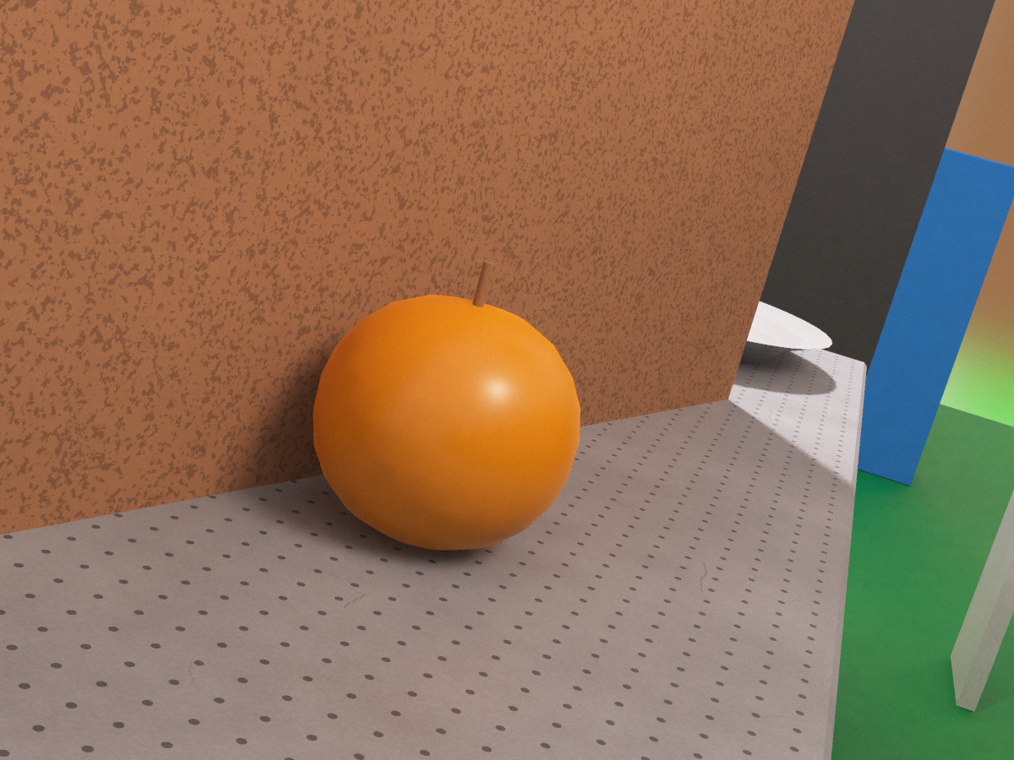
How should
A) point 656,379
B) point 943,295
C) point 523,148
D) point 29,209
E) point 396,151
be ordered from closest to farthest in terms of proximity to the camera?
point 29,209 → point 396,151 → point 523,148 → point 656,379 → point 943,295

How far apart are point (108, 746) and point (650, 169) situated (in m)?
0.27

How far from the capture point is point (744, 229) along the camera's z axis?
1.619 ft

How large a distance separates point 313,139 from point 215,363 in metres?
0.05

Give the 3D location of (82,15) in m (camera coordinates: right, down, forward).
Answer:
(-0.074, -0.064, 0.234)

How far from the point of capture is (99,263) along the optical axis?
0.842 feet

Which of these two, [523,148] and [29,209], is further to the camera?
[523,148]

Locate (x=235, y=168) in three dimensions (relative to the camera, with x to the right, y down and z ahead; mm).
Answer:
(-56, -44, 276)

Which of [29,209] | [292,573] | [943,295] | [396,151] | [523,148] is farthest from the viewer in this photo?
[943,295]

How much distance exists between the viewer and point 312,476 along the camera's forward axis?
33.5 cm

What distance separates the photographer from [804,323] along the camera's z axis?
2.183 feet

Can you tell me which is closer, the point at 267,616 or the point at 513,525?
the point at 267,616

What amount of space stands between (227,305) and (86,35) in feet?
0.23

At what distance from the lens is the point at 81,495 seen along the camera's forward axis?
27.4 centimetres

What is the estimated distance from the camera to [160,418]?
285 mm

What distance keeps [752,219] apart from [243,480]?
0.25 m

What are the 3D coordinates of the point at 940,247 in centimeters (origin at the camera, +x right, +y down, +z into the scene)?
(110.0, -33.5, 340.5)

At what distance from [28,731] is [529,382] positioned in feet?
0.42

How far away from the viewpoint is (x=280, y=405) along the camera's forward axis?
0.32 meters

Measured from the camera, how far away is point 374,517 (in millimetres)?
294

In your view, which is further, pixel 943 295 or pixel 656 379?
pixel 943 295

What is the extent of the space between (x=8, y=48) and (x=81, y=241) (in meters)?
0.04

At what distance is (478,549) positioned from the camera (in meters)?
0.32
